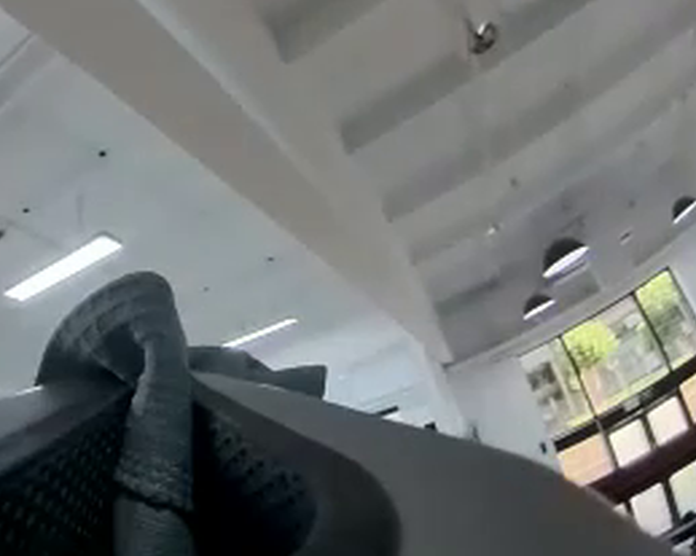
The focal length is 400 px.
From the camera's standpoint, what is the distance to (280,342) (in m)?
6.699

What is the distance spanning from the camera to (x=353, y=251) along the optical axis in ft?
7.247

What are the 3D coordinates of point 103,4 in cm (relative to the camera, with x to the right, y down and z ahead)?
(-44.5, -54.4, 58.5)

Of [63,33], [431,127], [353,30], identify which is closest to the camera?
[63,33]

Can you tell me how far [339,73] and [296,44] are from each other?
0.712 m

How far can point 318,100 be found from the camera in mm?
3321

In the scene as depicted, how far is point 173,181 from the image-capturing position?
11.322ft

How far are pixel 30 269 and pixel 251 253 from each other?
2803 millimetres

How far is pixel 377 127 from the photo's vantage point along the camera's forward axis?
3841mm

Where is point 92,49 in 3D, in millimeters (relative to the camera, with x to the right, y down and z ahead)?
(-513, -484, 657)

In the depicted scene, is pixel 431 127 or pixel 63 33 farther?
pixel 431 127

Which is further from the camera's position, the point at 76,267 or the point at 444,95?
the point at 444,95

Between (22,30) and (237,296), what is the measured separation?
5.189 metres

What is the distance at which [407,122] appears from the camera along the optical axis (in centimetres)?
397.9

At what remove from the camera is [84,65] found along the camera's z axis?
679 mm

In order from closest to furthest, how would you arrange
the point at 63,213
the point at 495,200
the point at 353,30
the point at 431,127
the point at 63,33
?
the point at 63,33, the point at 353,30, the point at 63,213, the point at 431,127, the point at 495,200

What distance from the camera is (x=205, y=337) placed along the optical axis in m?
7.183

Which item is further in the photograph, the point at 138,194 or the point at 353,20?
the point at 138,194

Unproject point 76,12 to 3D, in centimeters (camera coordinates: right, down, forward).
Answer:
(-49.9, -52.5, 56.5)

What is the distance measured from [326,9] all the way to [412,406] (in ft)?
19.210

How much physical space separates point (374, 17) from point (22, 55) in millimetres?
2510

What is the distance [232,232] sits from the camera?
15.280ft

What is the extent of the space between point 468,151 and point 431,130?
0.894 metres
